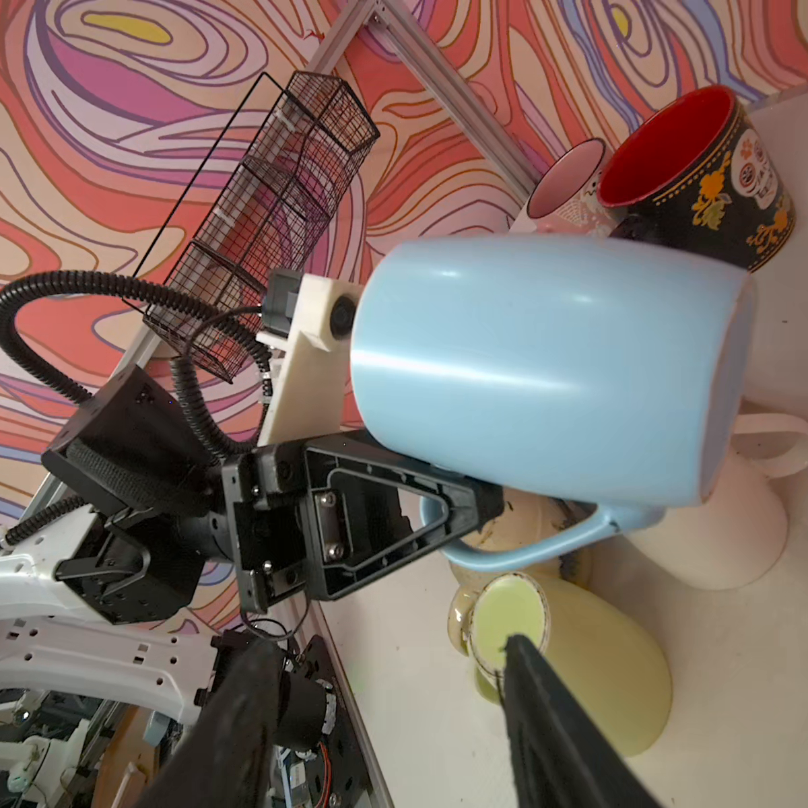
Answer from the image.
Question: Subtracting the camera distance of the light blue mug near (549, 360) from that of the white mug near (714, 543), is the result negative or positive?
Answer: positive

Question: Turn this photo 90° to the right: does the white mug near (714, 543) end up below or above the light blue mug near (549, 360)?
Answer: below

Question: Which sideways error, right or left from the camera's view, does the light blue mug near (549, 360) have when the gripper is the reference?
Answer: right

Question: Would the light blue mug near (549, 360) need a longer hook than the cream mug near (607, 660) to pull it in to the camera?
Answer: no

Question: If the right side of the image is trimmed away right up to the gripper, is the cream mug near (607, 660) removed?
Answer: yes

